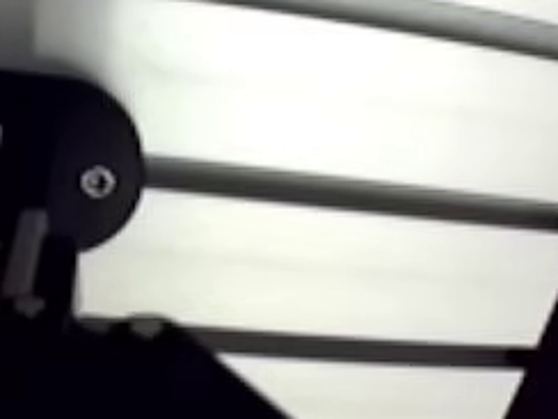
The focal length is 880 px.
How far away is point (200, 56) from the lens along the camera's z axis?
0.674 ft

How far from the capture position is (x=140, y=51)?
0.663 ft

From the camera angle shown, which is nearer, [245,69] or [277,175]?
[245,69]

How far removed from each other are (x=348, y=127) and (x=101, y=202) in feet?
0.212

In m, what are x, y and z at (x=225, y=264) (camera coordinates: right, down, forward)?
(-0.014, 0.015, 0.234)

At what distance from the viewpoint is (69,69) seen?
20.1 cm

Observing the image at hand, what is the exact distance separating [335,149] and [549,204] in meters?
0.076

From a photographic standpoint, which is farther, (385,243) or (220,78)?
(385,243)

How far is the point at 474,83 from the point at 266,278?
76 mm

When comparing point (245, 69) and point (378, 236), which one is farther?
point (378, 236)

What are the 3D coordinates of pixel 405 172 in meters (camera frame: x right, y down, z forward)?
(0.033, -0.009, 0.230)

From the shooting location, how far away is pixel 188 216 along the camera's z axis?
0.226 meters

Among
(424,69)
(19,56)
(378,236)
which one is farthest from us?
(378,236)

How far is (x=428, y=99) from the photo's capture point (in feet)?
0.727

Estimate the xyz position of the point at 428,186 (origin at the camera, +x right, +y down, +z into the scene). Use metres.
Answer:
(0.040, -0.006, 0.233)

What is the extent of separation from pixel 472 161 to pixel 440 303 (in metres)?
0.045

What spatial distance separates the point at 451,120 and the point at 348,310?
61 mm

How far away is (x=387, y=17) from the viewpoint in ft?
0.709

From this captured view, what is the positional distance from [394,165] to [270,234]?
3.7cm

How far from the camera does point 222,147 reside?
8.54 inches

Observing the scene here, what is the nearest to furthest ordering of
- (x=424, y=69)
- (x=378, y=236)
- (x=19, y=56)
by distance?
(x=19, y=56) → (x=424, y=69) → (x=378, y=236)

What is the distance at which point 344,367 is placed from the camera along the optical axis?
26.0 cm

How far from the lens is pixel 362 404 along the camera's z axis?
268 millimetres
